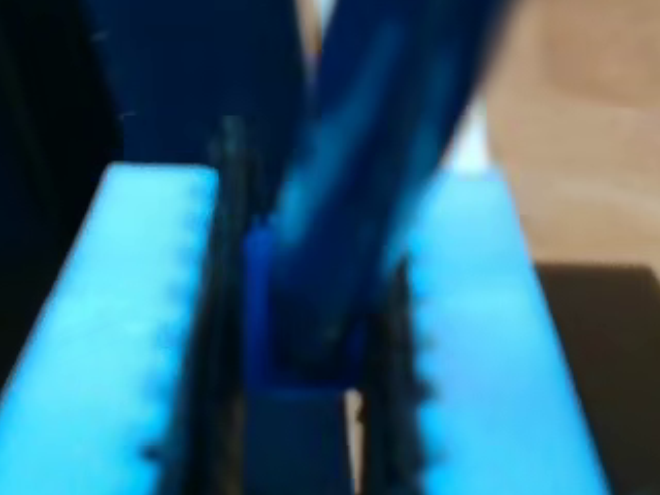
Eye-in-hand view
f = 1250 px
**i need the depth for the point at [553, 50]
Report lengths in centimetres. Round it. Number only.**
29

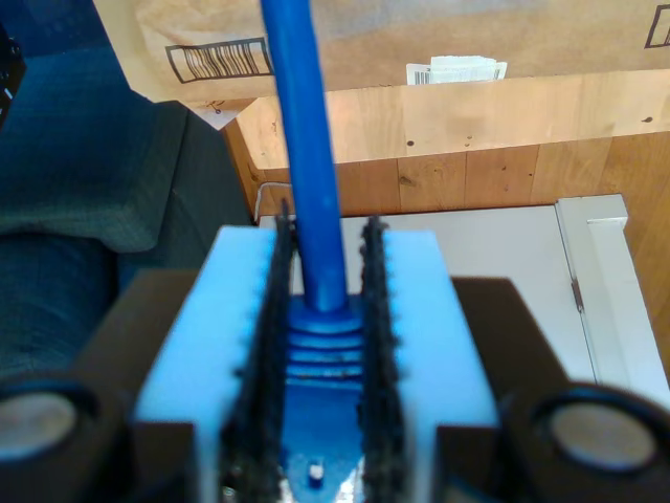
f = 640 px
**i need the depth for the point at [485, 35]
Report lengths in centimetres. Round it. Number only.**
46

